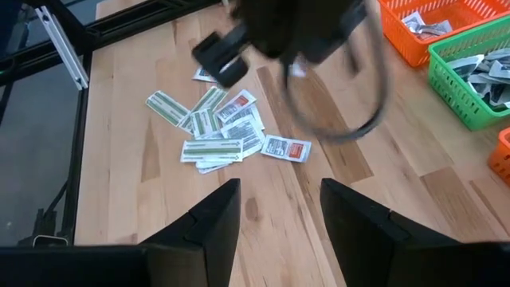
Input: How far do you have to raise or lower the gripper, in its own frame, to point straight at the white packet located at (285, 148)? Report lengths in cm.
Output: Down 7.2cm
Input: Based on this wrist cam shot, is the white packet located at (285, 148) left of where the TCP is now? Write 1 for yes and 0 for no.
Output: 0
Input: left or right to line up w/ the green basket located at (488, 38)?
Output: Right
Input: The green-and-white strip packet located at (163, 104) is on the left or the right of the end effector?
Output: Left
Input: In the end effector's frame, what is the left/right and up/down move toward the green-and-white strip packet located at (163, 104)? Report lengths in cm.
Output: Left 17.2cm and down 3.5cm
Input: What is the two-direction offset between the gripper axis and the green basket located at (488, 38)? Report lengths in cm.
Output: Right 27.5cm and up 6.7cm
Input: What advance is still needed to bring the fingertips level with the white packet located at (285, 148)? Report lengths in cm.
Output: 22.6cm
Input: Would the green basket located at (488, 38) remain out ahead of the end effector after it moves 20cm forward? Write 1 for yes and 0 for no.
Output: 1
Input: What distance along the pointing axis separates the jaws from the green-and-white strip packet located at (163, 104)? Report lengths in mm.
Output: 331mm
